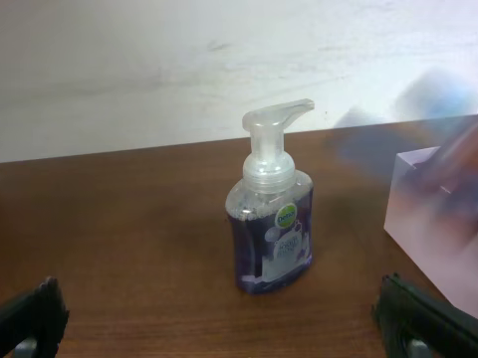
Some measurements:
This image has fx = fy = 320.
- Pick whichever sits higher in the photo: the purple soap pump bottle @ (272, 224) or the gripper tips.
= the purple soap pump bottle @ (272, 224)
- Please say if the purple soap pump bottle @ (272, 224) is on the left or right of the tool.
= right
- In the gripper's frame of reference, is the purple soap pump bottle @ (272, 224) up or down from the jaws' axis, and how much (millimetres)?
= down: 76
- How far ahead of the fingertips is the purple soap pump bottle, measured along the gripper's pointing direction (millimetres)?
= 149
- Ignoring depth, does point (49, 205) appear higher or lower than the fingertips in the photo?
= higher
